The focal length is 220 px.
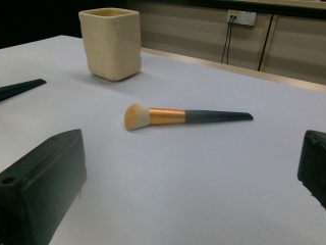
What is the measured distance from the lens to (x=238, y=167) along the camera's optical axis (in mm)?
229

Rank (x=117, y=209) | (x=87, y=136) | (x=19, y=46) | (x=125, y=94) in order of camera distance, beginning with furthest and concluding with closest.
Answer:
(x=19, y=46) → (x=125, y=94) → (x=87, y=136) → (x=117, y=209)

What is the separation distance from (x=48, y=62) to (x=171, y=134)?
14.04 inches

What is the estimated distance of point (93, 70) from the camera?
1.348 feet

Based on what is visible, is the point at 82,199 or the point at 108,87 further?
the point at 108,87

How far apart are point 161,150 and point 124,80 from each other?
0.657 ft

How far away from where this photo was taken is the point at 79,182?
8.3 cm

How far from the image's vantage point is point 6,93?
1.127 ft

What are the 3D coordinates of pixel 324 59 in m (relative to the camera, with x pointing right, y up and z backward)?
(0.943, 0.366, -1.244)

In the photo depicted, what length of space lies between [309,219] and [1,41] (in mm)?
1064

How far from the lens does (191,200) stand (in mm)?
195

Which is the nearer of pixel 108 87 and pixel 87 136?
pixel 87 136

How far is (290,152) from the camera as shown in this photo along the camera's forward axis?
0.811 feet

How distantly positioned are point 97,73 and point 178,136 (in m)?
0.22

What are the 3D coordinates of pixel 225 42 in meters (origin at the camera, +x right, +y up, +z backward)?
(0.418, 0.532, -1.452)

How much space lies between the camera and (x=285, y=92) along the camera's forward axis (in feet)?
1.24

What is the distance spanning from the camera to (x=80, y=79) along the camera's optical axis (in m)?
0.41
